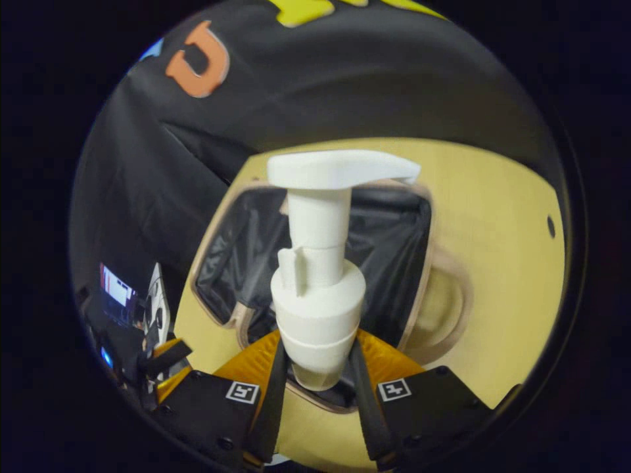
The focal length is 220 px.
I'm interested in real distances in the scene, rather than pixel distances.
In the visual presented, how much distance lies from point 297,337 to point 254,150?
24.71 inches

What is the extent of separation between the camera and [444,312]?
9.50 inches

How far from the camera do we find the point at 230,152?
0.57m

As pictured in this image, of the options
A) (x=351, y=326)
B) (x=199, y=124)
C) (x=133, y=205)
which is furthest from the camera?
(x=133, y=205)

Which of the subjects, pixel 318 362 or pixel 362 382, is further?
pixel 318 362

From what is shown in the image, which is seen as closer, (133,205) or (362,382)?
(362,382)

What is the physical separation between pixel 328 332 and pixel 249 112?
591mm

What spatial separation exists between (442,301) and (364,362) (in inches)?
8.73

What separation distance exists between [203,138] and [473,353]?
31.36 inches

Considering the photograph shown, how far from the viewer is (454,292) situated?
0.25 meters

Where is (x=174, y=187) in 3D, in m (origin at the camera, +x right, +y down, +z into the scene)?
(-0.496, -0.212, 0.633)

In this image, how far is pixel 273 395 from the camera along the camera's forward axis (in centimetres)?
6.7

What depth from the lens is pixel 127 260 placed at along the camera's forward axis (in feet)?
2.56

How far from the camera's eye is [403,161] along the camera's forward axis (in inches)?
2.75

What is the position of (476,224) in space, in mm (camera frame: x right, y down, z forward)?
(257, -30, 274)

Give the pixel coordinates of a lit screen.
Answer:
[116, 289]

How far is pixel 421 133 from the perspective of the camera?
0.40 metres

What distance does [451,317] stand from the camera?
23.3 centimetres
